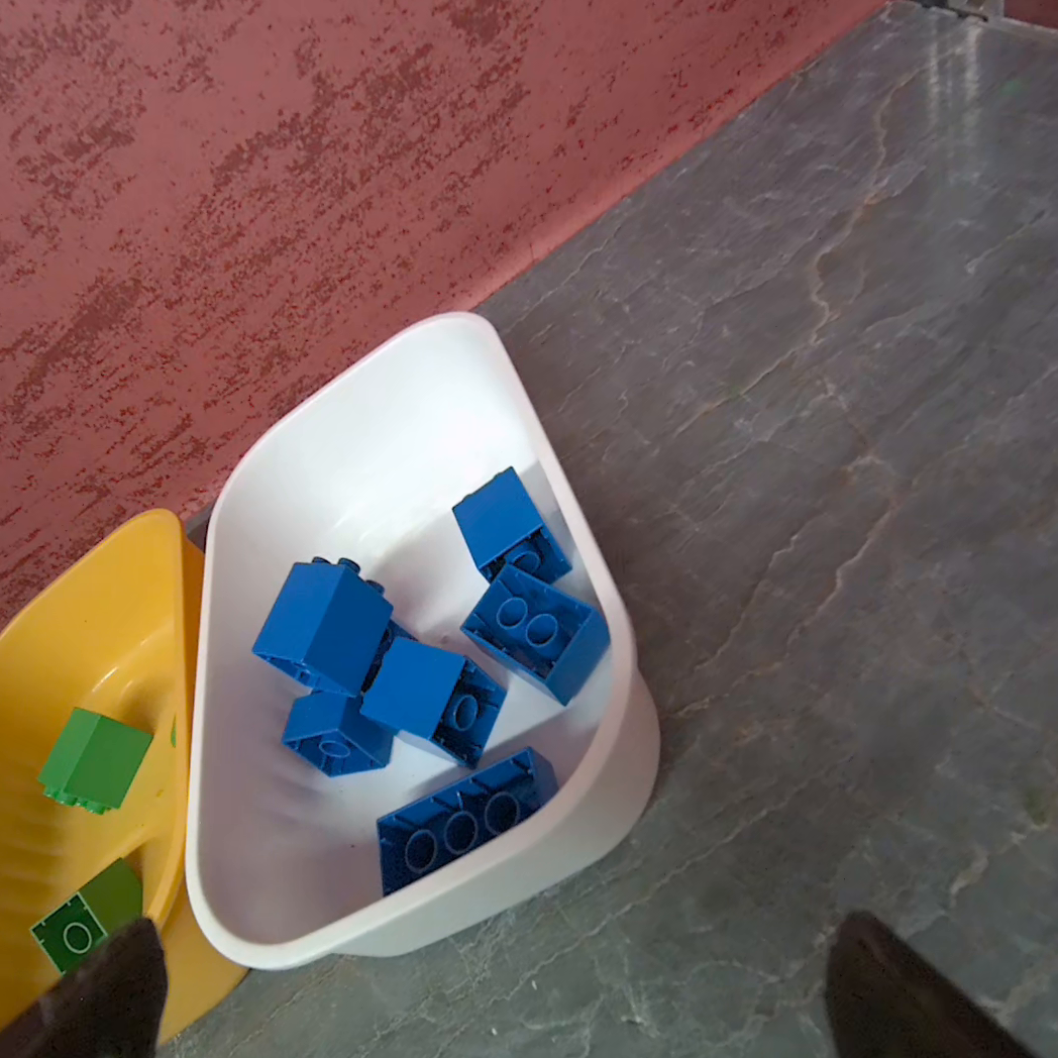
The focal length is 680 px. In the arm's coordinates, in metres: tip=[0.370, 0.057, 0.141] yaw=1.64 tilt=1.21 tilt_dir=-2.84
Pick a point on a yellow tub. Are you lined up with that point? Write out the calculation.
Yellow tub: at (98, 646)
Spot straight below the gripper: (738, 1048)
Offset right in the picture ≈ -0.325 m
Offset up in the picture ≈ 0.208 m
Picture right, in the arm's axes = (cos(yaw), sin(yaw)) = (cos(1.64), sin(1.64)) = (-0.069, 0.998)
Picture up, in the arm's axes = (-sin(yaw), cos(yaw)) = (-0.998, -0.069)
Move = offset right × picture right + offset up × picture up = -0.325 × (-0.069, 0.998) + 0.208 × (-0.998, -0.069) = (-0.185, -0.339) m
New position = tip + move = (0.370, 0.057) + (-0.185, -0.339) = (0.185, -0.282) m
Distance to move = √((-0.185)² + (-0.339)²) = 0.386 m
Lined up (within 0.02 m)? 0.386 ≥ 0.02, so no
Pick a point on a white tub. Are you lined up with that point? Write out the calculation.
White tub: at (353, 478)
Spot straight below the gripper: (738, 1048)
Offset right in the picture ≈ -0.138 m
Offset up in the picture ≈ 0.249 m
Picture right, in the arm's axes = (cos(yaw), sin(yaw)) = (cos(1.64), sin(1.64)) = (-0.069, 0.998)
Picture up, in the arm's axes = (-sin(yaw), cos(yaw)) = (-0.998, -0.069)
Move = offset right × picture right + offset up × picture up = -0.138 × (-0.069, 0.998) + 0.249 × (-0.998, -0.069) = (-0.239, -0.155) m
New position = tip + move = (0.370, 0.057) + (-0.239, -0.155) = (0.131, -0.098) m
Distance to move = √((-0.239)² + (-0.155)²) = 0.285 m
Lined up (within 0.02 m)? 0.285 ≥ 0.02, so no
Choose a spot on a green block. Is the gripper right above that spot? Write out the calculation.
Green block: at (91, 768)
Spot straight below the gripper: (738, 1048)
Offset right in the picture ≈ -0.288 m
Offset up in the picture ≈ 0.126 m
Picture right, in the arm's axes = (cos(yaw), sin(yaw)) = (cos(1.64), sin(1.64)) = (-0.069, 0.998)
Picture up, in the arm's axes = (-sin(yaw), cos(yaw)) = (-0.998, -0.069)
Move = offset right × picture right + offset up × picture up = -0.288 × (-0.069, 0.998) + 0.126 × (-0.998, -0.069) = (-0.106, -0.296) m
New position = tip + move = (0.370, 0.057) + (-0.106, -0.296) = (0.264, -0.239) m
Distance to move = √((-0.106)² + (-0.296)²) = 0.314 m
Lined up (within 0.02 m)? 0.314 ≥ 0.02, so no
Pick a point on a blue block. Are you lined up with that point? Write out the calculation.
Blue block: at (502, 524)
Spot straight below the gripper: (738, 1048)
Offset right in the picture ≈ -0.044 m
Offset up in the picture ≈ 0.166 m
Picture right, in the arm's axes = (cos(yaw), sin(yaw)) = (cos(1.64), sin(1.64)) = (-0.069, 0.998)
Picture up, in the arm's axes = (-sin(yaw), cos(yaw)) = (-0.998, -0.069)
Move = offset right × picture right + offset up × picture up = -0.044 × (-0.069, 0.998) + 0.166 × (-0.998, -0.069) = (-0.163, -0.055) m
New position = tip + move = (0.370, 0.057) + (-0.163, -0.055) = (0.207, 0.002) m
Distance to move = √((-0.163)² + (-0.055)²) = 0.172 m
Lined up (within 0.02 m)? 0.172 ≥ 0.02, so no
